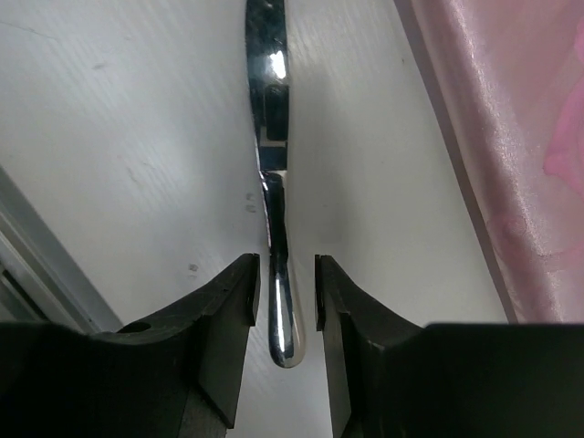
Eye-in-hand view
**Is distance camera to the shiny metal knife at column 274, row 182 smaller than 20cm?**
yes

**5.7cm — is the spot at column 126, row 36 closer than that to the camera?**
no

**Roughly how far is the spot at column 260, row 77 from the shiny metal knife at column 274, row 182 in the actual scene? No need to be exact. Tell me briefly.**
Somewhere around 4cm.

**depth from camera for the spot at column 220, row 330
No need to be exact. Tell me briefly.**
9cm, roughly.

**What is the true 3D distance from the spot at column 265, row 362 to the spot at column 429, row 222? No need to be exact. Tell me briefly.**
11cm or so.

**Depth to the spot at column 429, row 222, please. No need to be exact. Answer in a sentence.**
Its depth is about 16cm.

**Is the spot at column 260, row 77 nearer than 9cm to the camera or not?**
no

